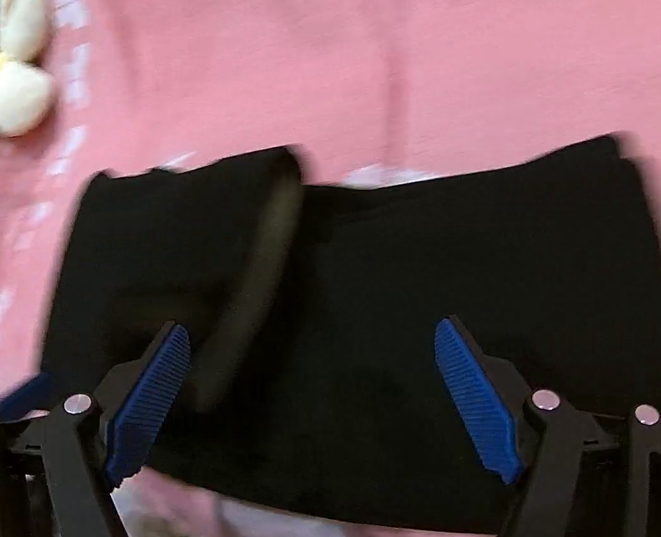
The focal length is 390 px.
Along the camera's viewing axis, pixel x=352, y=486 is 15cm out.
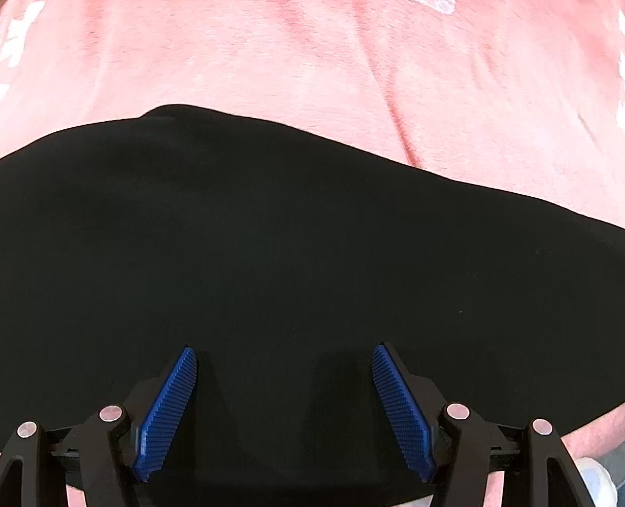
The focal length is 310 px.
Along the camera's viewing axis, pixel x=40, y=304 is 11cm out.
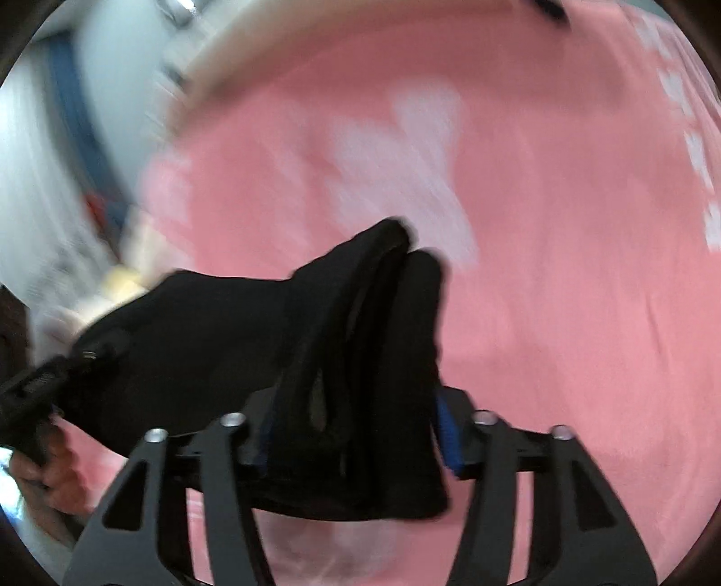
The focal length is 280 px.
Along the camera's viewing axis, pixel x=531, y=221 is 26cm out.
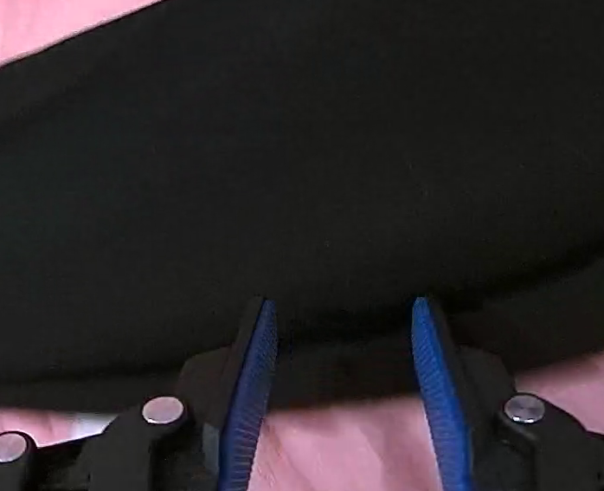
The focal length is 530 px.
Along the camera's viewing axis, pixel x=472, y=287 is 14cm out.
